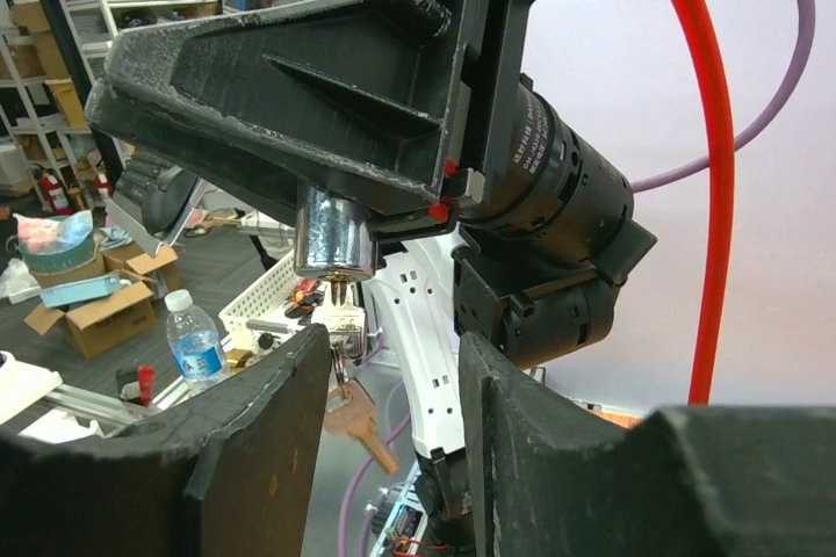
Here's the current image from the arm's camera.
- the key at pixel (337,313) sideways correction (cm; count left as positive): 1.6
